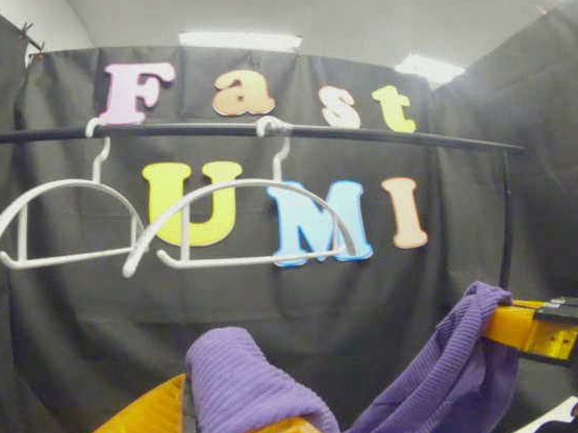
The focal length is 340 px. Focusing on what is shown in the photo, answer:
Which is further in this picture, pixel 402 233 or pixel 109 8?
pixel 109 8

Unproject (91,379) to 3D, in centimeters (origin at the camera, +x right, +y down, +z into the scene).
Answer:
(-54.5, 57.8, 75.9)

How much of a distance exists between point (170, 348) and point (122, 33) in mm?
2936

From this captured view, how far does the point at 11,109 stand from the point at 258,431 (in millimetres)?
1313

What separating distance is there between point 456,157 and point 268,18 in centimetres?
212.3

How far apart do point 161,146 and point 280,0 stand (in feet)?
6.59

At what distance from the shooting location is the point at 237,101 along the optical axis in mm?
1191

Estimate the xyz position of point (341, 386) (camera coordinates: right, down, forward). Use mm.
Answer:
(218, 641, 989)

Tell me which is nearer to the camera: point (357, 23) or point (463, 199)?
point (463, 199)

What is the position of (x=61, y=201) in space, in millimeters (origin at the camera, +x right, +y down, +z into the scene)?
(-711, -49, 875)

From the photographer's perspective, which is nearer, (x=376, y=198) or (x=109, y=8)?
(x=376, y=198)

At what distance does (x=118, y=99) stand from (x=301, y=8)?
2045 mm

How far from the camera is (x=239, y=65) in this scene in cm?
123.8

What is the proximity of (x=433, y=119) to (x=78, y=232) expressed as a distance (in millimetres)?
1578

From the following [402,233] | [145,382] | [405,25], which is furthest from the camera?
[405,25]

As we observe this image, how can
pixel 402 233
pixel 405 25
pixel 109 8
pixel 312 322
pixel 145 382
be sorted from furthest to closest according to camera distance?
pixel 405 25
pixel 109 8
pixel 402 233
pixel 312 322
pixel 145 382

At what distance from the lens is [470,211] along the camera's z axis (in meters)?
1.16

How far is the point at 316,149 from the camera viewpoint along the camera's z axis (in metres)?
1.20

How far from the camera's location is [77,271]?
33.26 inches

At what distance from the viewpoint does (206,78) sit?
1.18 meters

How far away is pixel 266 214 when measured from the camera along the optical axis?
108.4 centimetres

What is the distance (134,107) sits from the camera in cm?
104.6

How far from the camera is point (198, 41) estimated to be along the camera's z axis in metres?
2.53
